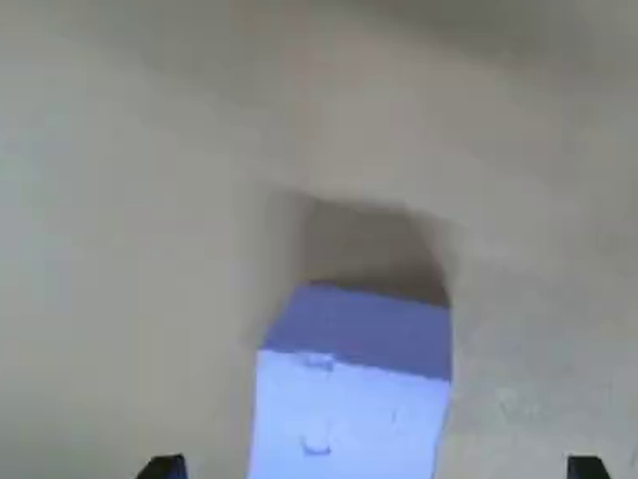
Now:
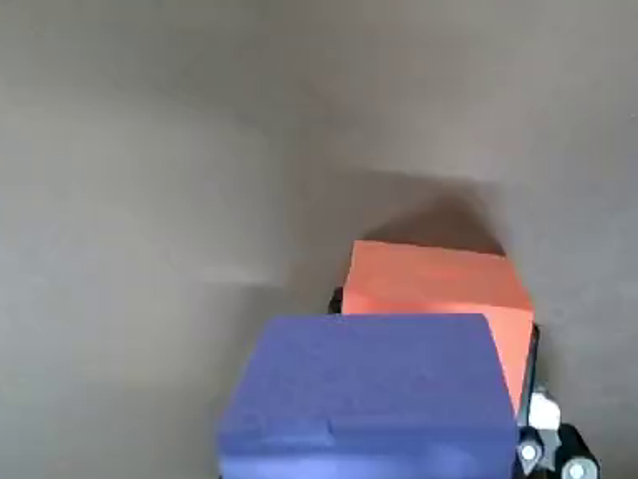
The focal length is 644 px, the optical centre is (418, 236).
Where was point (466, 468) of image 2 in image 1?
moved
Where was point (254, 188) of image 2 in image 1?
[230, 335]
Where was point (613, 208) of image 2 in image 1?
[566, 459]
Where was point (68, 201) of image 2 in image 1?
[44, 287]
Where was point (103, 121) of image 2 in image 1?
[103, 228]
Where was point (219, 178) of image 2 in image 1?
[200, 315]
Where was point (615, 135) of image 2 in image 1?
[589, 397]
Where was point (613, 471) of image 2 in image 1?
out of view
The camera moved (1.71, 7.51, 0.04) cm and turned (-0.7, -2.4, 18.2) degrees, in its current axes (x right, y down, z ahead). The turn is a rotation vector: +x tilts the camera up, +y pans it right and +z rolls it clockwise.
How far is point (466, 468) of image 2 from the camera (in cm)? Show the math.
In image 1: it moved, so can't triangulate
Depth: about 11.7 cm
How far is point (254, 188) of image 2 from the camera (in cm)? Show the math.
In image 1: (230, 335)
Lens distortion: small
With the camera's turn undone = (230, 335) rotated by (0.7, 2.4, -18.2) degrees = (297, 375)
Parallax in y = 375 - 188 = 187 px
Pixels from centre = 375 - 236 = 139 px
Depth = (focal length * move down - pixels from centre * move ahead) / parallax = (644 * 7.51 - 139 * 0.04) / 187 = (4836.44 - 5.56) / 187 = 4830.88 / 187 = 25.8 cm
